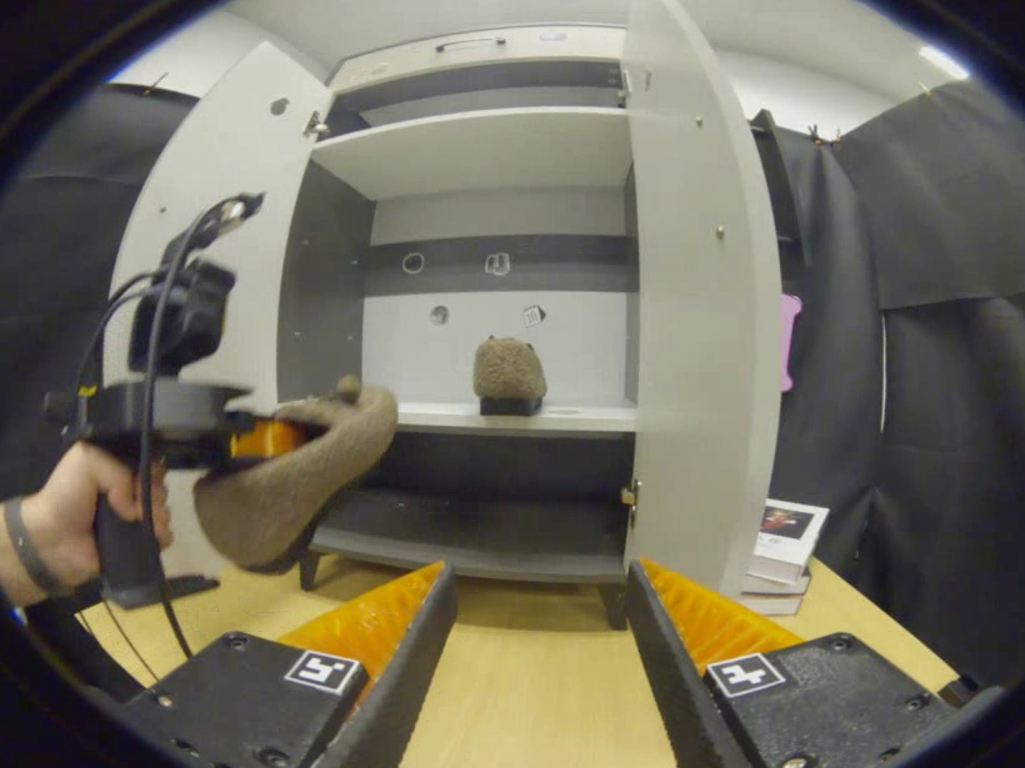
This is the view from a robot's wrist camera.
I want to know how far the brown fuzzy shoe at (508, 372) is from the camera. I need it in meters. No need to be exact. Approximately 0.38 m.
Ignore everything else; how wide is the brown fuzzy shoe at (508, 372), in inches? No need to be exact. Approximately 3 in.
